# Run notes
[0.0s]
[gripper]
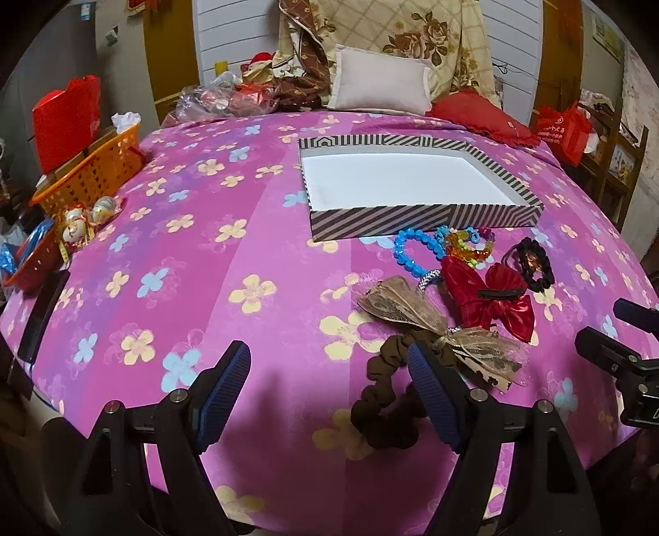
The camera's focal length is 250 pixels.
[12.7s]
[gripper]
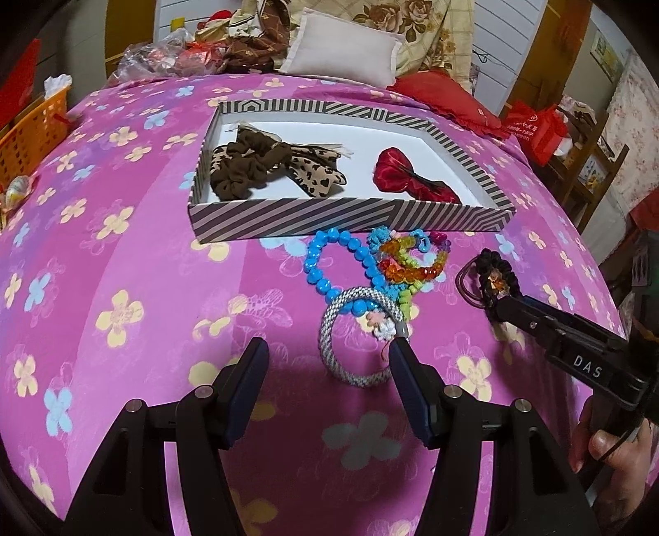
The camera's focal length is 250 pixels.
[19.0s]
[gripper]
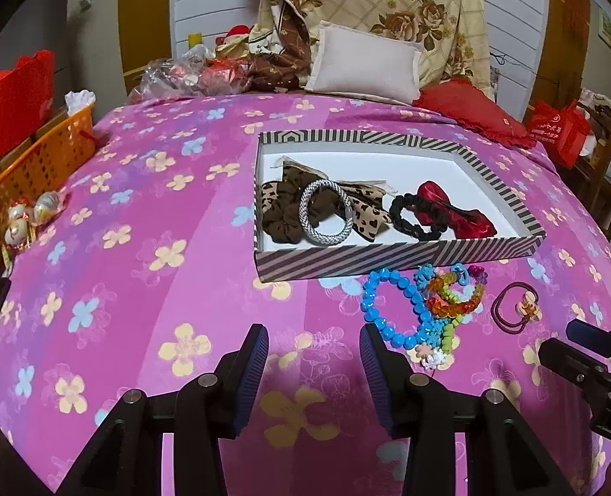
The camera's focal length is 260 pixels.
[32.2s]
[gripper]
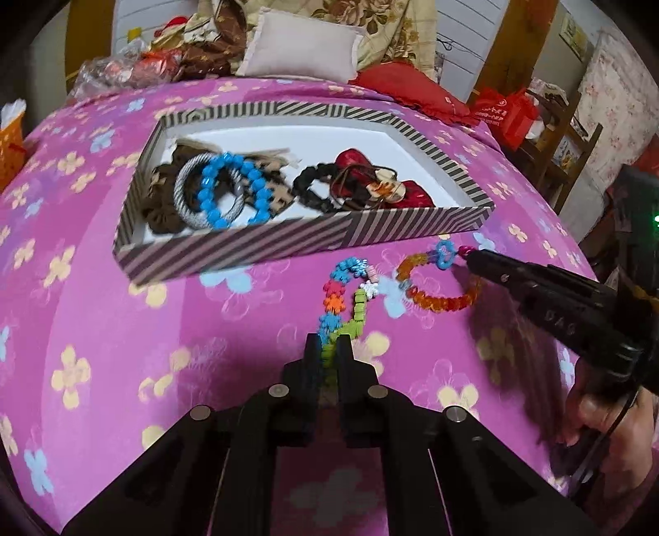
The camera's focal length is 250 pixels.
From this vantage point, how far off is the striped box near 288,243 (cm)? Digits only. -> 15.2
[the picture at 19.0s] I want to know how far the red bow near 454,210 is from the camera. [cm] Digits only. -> 25.0
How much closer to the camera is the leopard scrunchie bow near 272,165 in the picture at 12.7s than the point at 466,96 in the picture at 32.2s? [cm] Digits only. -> 72.6
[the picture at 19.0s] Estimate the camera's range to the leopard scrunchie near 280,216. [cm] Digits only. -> 23.0
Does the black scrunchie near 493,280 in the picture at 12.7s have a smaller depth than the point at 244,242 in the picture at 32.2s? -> No
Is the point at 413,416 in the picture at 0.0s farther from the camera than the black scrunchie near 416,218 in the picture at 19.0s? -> No
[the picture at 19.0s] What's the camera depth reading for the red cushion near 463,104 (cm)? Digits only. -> 59.8
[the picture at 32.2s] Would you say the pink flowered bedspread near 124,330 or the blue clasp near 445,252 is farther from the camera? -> blue clasp
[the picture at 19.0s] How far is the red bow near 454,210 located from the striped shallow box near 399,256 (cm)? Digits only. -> 11.5
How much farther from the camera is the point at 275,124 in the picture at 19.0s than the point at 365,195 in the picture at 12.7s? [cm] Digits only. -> 17.8
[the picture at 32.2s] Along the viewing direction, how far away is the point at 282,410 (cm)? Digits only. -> 7.3
